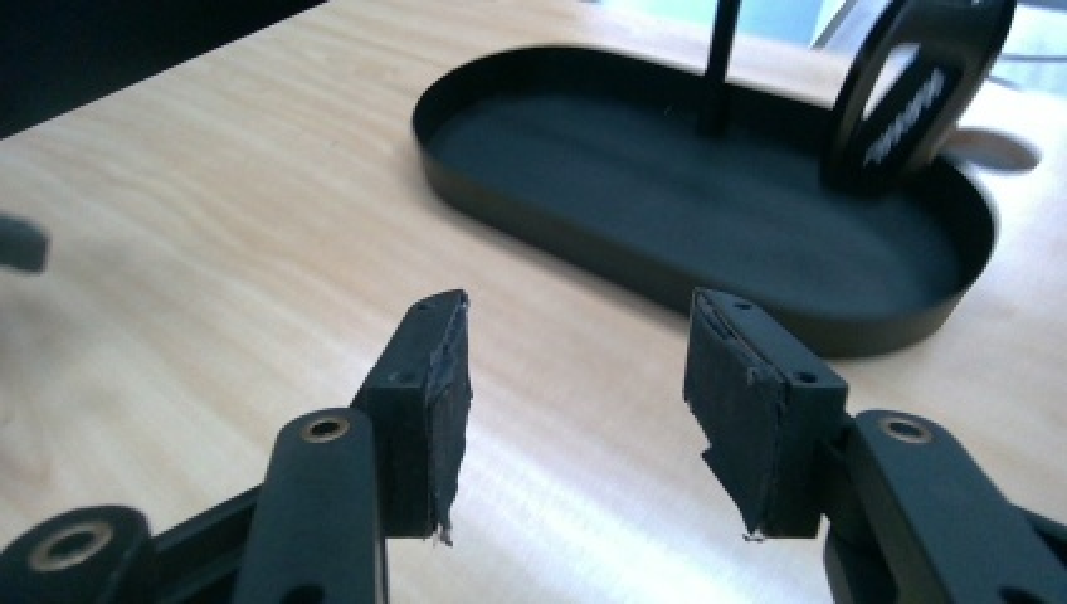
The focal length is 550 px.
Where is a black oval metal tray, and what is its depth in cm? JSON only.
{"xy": [567, 157], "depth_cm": 32.7}
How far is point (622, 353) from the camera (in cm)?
23.1
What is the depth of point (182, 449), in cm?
21.2
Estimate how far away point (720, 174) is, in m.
0.308
